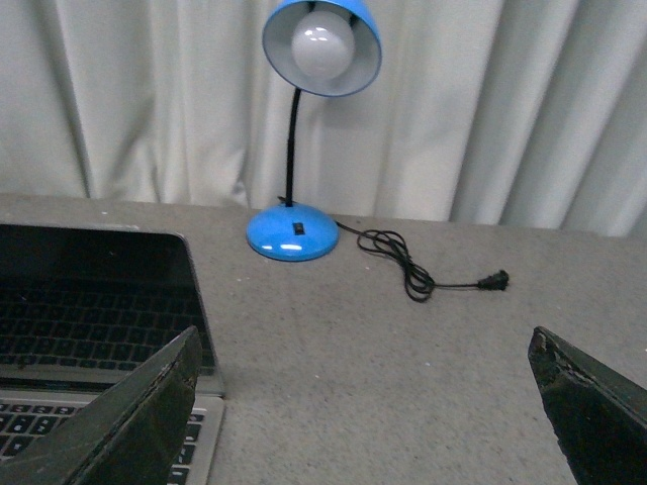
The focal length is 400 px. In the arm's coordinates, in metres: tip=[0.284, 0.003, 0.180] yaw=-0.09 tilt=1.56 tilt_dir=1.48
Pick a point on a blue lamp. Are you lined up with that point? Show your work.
Blue lamp: at (321, 45)
Where the gripper would land if lowered straight down: below the picture
Error right in the picture: about -0.014 m
Error up in the picture: about 0.334 m
Picture right, in the arm's axes = (cos(yaw), sin(yaw)) = (cos(-0.09), sin(-0.09)) = (0.996, -0.090)
Picture up, in the arm's axes = (-sin(yaw), cos(yaw)) = (0.090, 0.996)
Move = error right * picture right + error up * picture up = -0.014 * (0.996, -0.090) + 0.334 * (0.090, 0.996) = (0.016, 0.334) m
Target = tip + move = (0.284, 0.003) + (0.016, 0.334) = (0.300, 0.337) m
Length of the move = sqrt(0.016^2 + 0.334^2) = 0.334 m
Lined up (within 0.02 m)? 0.334 >= 0.02, so no
